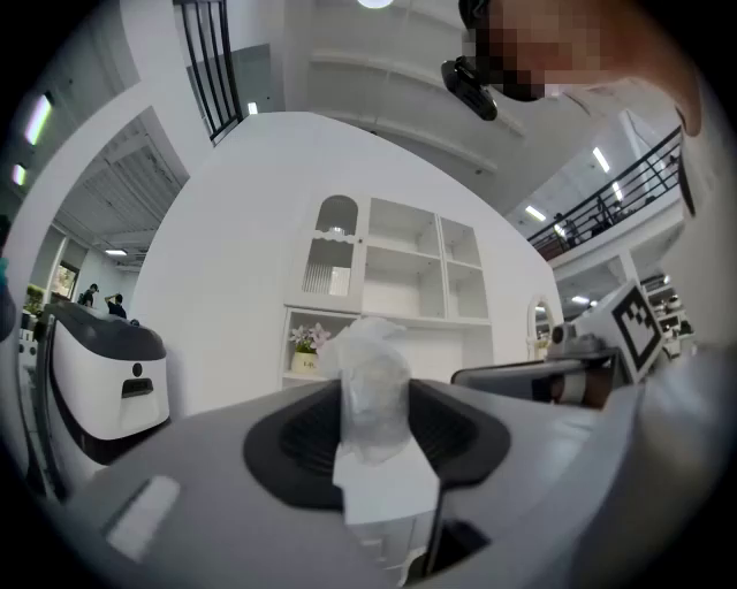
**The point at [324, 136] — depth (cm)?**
131

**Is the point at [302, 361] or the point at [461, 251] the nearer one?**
point at [302, 361]

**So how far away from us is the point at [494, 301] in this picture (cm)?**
117

